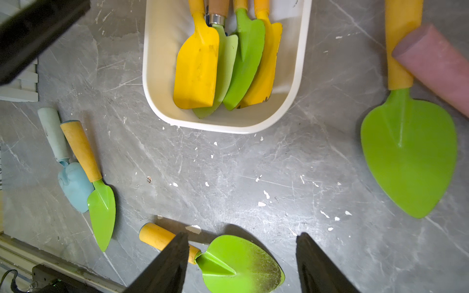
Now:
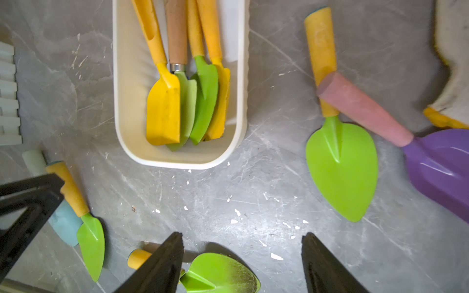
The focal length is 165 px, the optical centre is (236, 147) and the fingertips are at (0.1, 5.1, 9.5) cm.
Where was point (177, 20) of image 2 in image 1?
out of view
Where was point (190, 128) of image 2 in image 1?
[225, 92]
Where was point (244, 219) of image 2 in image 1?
[273, 203]
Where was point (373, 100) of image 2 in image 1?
out of view
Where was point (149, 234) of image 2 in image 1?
[163, 208]
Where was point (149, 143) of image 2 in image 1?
[176, 105]
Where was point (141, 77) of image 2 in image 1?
[174, 30]
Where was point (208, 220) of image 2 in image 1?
[231, 200]
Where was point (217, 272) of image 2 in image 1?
[237, 257]
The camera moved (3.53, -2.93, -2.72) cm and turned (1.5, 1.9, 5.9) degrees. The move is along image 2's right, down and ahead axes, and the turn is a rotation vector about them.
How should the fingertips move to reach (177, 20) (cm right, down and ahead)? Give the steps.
Match in image 1: out of view, so can't triangulate
Estimated depth ~ 19.8 cm
Right of the camera ~ -7.1 cm
Down from the camera ~ -14.2 cm
Offset = (right, down, depth) - fingertips = (-7.1, -14.2, 19.8) - (0.1, 5.1, 9.5) = (-7.2, -19.3, 10.3) cm
If I closed now, would that point be between the fingertips? no
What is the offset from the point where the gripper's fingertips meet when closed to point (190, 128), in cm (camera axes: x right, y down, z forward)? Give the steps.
Match in image 1: (225, 92)
Lens distortion: small
Corrected for the turn = (225, 92) rotated by (-1.5, -1.9, -5.9) degrees = (214, 98)
Shift in y = 98 - 128 = -30 px
Pixels from centre = 98 - 147 = -49 px
Depth = (focal length * move down - pixels from centre * move ahead) / shift = (165 * (-2.93) - (-49) * (-2.72)) / (-30) = (-483.45 - 133.28) / (-30) = -616.73 / (-30) = 20.6 cm
Right of the camera ~ -5.7 cm
Down from the camera ~ -2.1 cm
Offset = (right, down, depth) - fingertips = (-5.7, -2.1, 20.6) - (0.1, 5.1, 9.5) = (-5.8, -7.2, 11.1) cm
If I closed now, would that point be between the fingertips? no
